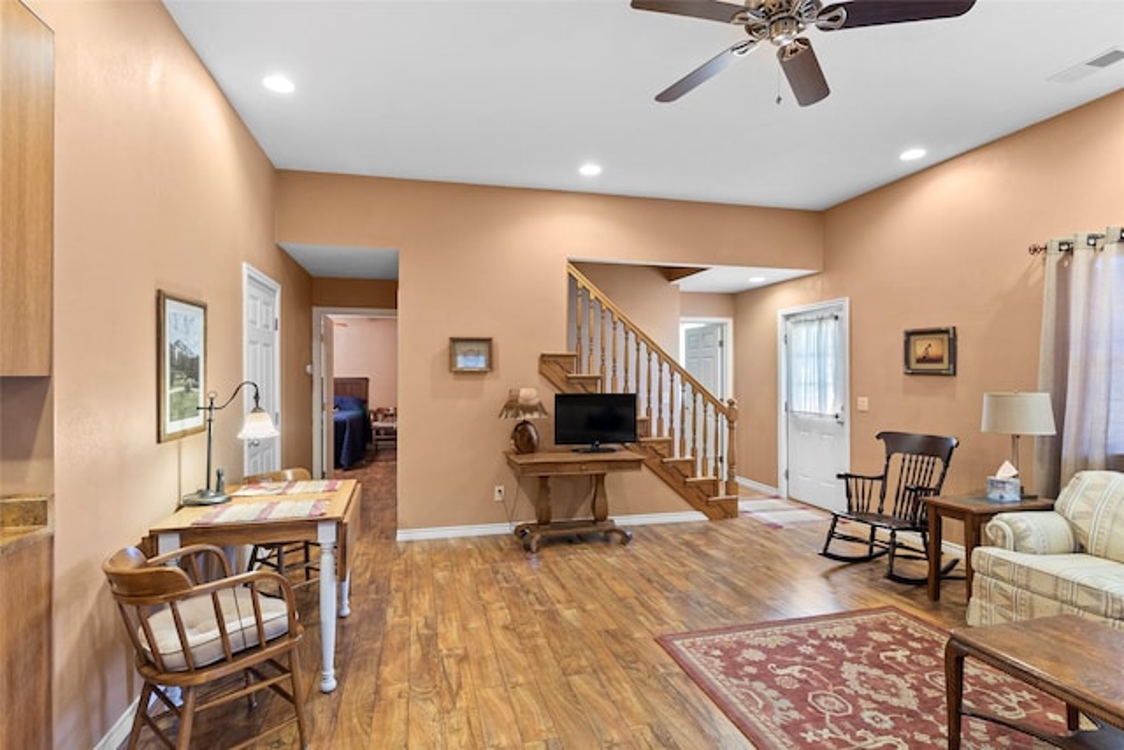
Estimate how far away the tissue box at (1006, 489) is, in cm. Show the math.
Opposite edges: (986, 490), (1021, 490)
Actual span ~ 20.9 cm
Apparent span = 1021 - 986 = 35 px
Focal length ~ 550 px
Depth = focal length * actual span / apparent span = 550 * 20.9 / 35 = 328.4 cm
